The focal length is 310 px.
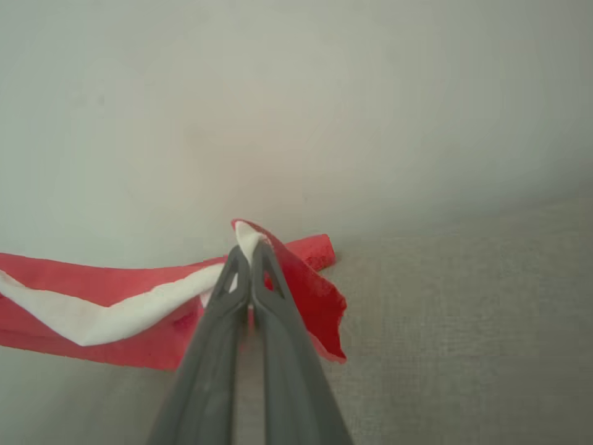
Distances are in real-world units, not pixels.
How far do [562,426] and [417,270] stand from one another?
0.133 m

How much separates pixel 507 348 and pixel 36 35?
0.595m

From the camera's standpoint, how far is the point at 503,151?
374 millimetres

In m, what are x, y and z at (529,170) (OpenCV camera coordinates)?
(0.269, -0.060, 0.382)

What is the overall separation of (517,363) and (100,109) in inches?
21.01

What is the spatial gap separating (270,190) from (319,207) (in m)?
0.079

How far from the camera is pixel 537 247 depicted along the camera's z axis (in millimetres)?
235

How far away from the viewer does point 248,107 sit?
38.9cm

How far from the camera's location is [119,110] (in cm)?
41.8

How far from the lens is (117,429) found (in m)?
0.235

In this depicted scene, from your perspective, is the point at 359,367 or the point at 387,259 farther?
the point at 387,259

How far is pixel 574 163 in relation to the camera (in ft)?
1.211

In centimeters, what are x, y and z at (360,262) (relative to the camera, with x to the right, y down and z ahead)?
(6.1, 3.9, 29.8)

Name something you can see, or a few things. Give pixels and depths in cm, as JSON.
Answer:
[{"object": "pale wall", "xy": [262, 92], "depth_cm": 37.6}]

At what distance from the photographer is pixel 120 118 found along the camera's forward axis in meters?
0.424

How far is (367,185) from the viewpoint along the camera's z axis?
430mm

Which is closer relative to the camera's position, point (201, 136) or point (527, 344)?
point (527, 344)
